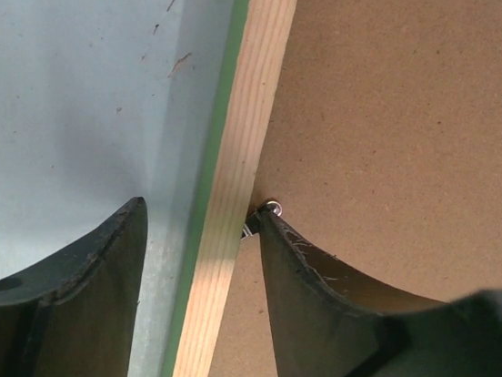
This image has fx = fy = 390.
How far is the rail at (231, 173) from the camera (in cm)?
14.7
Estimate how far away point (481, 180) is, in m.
0.175
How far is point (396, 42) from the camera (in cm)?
14.8
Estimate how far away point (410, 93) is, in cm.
15.5
